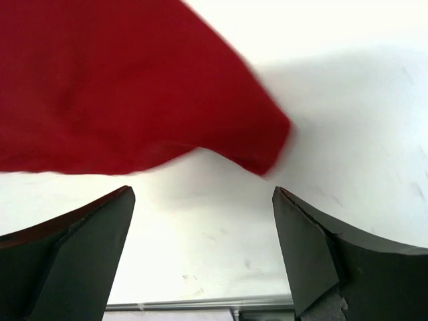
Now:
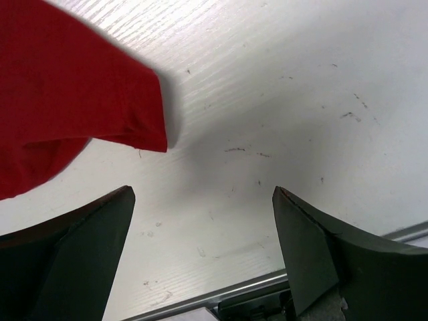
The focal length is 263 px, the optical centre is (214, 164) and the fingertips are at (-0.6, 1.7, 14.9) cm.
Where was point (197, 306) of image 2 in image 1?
[222, 307]
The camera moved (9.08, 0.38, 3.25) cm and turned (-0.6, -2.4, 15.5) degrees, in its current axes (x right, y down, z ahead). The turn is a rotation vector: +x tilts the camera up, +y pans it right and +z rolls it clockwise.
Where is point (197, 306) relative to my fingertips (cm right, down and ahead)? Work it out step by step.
Match in image 1: (222, 307)
Lens distortion: small
Without the rotation = (222, 307) rotated by (0.6, 2.4, -15.5) degrees = (270, 295)
Shift in x = 270 - 197 = 73 px
Pixels from centre = 270 - 214 = 56 px
Depth = (focal length * move right - pixels from centre * move ahead) / shift = (263 * 9.08 - 56 * 3.25) / 73 = (2388.04 - 182) / 73 = 2206.04 / 73 = 30.2 cm
Right of the camera: about -1.9 cm
Down from the camera: about 16.5 cm
From the fingertips = (right, down, depth) - fingertips = (-1.9, 16.5, 30.2) - (-0.6, 1.7, 14.9) = (-1.3, 14.8, 15.3) cm
Between the fingers? no
